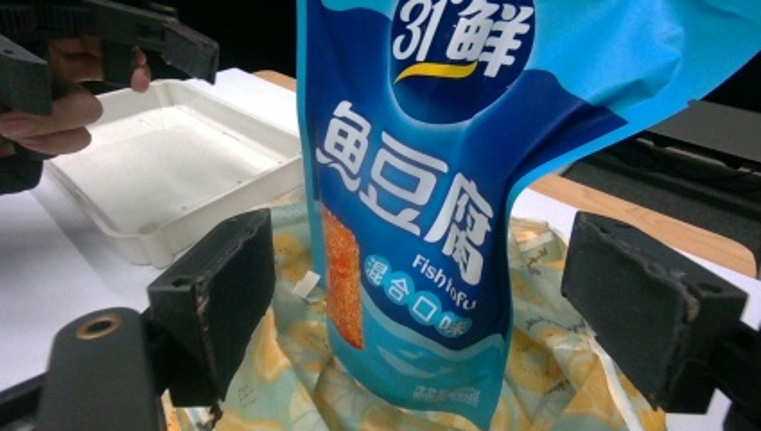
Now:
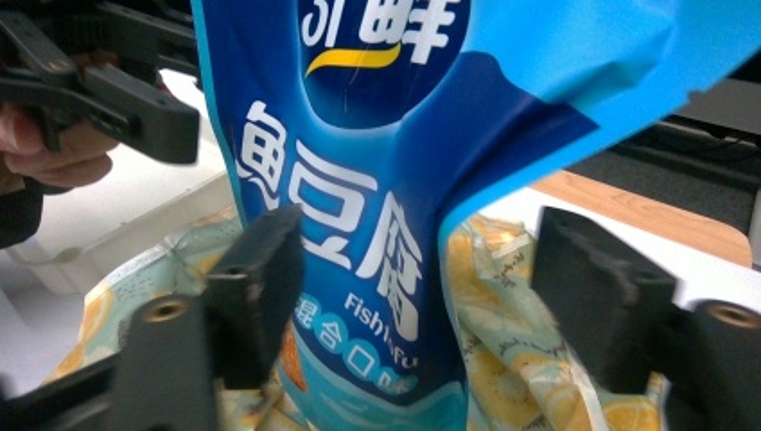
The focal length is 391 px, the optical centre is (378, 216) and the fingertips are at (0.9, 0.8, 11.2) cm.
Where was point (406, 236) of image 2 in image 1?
[477, 201]
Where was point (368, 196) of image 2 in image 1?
[439, 177]
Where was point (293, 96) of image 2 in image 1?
[381, 96]
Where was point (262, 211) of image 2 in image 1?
[341, 190]
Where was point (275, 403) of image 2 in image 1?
[328, 362]
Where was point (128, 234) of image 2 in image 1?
[205, 211]
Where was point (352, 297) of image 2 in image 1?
[420, 257]
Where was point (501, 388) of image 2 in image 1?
[526, 361]
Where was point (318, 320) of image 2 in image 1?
[388, 278]
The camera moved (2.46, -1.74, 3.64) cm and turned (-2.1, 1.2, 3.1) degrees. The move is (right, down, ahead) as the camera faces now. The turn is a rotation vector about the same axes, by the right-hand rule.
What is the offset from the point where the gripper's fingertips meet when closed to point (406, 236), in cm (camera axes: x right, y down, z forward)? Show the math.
Same point in image 1: (477, 201)
Lens distortion: small
With the camera's turn undone = (477, 201) rotated by (2.1, -1.2, -3.1) degrees = (467, 182)
Disparity in x = 467 - 406 = 61 px
Pixels from centre = 467 - 378 = 89 px
Depth = (focal length · move right - pixels from centre · move ahead) / disparity = (391 · 2.46 - 89 · 3.64) / 61 = (961.86 - 323.96) / 61 = 637.9 / 61 = 10.5 cm
Right of the camera = (x - centre x) · depth / focal length = (406 - 378) · 10.5 / 391 = 0.8 cm
Down from the camera = (y - centre y) · depth / focal length = (236 - 216) · 10.5 / 391 = 0.5 cm
From the fingertips = (right, down, depth) - fingertips = (0.8, 0.5, 10.5) - (0.9, 0.8, 11.2) = (-0.1, -0.3, -0.7) cm
Is that point where the fingertips would close? yes
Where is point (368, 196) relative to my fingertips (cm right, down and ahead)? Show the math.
Same point in image 1: (439, 177)
Lens distortion: small
With the camera's turn undone = (439, 177) rotated by (2.1, -1.2, -3.1) degrees = (428, 160)
Disparity in x = 428 - 368 = 60 px
Pixels from centre = 428 - 378 = 50 px
Depth = (focal length · move right - pixels from centre · move ahead) / disparity = (391 · 2.46 - 50 · 3.64) / 60 = (961.86 - 182) / 60 = 779.86 / 60 = 13.0 cm
Right of the camera = (x - centre x) · depth / focal length = (368 - 378) · 13.0 / 391 = -0.3 cm
Down from the camera = (y - centre y) · depth / focal length = (196 - 216) · 13.0 / 391 = -0.7 cm
From the fingertips = (right, down, depth) - fingertips = (-0.3, -0.7, 13.0) - (0.9, 0.8, 11.2) = (-1.2, -1.5, 1.8) cm
Is that point where the fingertips would close? no
